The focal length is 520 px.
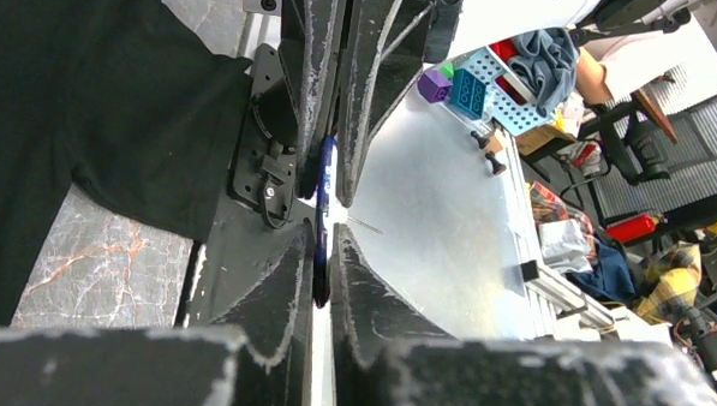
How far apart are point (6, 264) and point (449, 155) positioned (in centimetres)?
60.4

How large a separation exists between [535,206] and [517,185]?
440 mm

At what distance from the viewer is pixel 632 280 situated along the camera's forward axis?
1.355m

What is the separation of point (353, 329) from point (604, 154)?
4231mm

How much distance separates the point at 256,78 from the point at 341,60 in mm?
392

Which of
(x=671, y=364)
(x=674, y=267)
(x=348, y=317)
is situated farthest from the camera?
(x=674, y=267)

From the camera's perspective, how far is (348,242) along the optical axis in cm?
12.9

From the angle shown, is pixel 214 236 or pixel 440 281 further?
pixel 440 281

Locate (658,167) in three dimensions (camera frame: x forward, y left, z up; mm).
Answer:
(3775, -2124, 257)

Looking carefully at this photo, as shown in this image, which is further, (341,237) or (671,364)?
(341,237)

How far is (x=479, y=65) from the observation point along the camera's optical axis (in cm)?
86.1

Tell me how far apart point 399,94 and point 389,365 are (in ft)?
0.481

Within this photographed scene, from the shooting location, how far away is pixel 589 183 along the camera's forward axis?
429.8cm

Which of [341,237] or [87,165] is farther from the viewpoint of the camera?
[87,165]

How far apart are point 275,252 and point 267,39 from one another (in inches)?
10.09

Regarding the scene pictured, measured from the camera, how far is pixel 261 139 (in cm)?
47.5

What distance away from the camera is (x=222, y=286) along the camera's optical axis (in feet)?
1.288

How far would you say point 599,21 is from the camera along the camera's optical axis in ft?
1.472

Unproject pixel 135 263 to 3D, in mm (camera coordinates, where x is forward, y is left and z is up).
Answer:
(347, 152, -41)

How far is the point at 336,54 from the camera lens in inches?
5.29

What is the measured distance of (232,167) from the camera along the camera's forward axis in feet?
1.453

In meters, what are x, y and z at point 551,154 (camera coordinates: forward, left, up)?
(3.947, -1.439, 0.369)

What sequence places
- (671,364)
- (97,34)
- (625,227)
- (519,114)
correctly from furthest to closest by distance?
(625,227)
(519,114)
(97,34)
(671,364)
